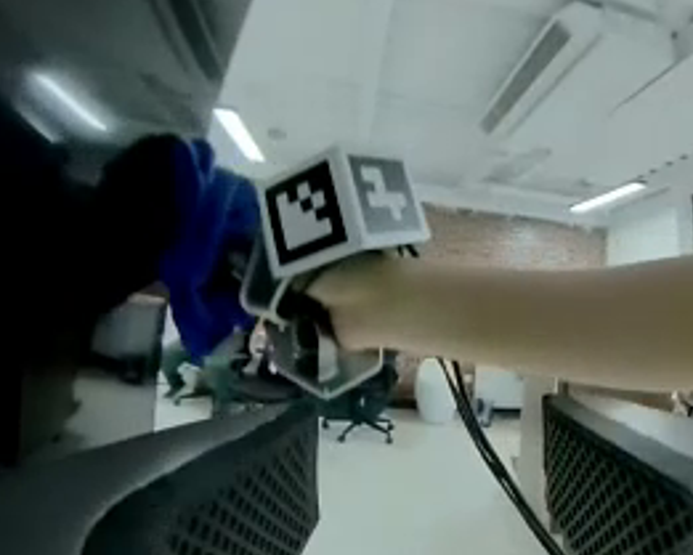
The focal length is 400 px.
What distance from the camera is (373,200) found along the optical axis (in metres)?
0.253

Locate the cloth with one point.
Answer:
[208, 261]

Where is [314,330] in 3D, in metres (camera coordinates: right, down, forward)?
(-0.023, 0.038, 0.292)

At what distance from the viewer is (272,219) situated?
0.267 m

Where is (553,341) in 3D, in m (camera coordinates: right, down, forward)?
(0.124, 0.043, 0.226)

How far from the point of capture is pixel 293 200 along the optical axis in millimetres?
259

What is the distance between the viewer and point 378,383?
12.666ft

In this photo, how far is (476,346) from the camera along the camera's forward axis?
0.808ft

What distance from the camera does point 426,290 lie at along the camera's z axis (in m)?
0.255

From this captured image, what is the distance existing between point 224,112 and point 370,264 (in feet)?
11.968

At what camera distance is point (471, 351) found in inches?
9.80

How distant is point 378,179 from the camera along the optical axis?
0.869ft
